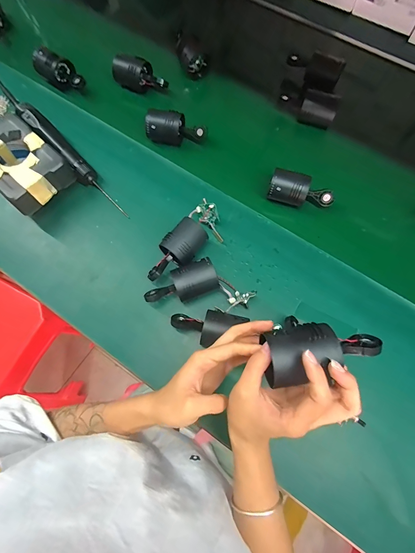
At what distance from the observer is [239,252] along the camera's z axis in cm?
50.4

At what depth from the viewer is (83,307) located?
1.553 feet

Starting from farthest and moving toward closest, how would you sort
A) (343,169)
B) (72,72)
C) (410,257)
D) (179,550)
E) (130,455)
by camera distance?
(343,169), (410,257), (72,72), (130,455), (179,550)

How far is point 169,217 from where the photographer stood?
525 millimetres

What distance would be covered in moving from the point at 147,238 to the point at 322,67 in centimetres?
52.4

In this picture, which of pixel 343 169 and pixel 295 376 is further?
pixel 343 169

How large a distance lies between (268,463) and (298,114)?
24.16 inches

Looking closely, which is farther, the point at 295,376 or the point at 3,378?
the point at 3,378

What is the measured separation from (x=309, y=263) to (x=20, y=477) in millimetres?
454

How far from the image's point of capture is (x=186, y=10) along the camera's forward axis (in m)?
0.84

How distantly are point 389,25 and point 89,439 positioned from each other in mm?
1015

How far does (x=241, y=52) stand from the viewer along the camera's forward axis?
930 mm

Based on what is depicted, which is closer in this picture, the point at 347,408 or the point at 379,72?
the point at 347,408

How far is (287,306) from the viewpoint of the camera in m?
0.47

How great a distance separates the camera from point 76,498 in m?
0.23

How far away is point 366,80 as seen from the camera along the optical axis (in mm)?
784

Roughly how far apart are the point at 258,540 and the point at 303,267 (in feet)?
1.20

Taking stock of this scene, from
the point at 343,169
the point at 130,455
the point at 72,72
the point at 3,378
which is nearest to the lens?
the point at 130,455

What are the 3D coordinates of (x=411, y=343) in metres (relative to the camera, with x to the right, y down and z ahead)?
(0.320, 0.105, 0.450)

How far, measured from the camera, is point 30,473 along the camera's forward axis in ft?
0.75

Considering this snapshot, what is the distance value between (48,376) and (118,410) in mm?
957

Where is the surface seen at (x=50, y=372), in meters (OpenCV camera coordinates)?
(-0.617, 0.378, 1.125)

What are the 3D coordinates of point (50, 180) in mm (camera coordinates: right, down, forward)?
(-263, -161, 480)
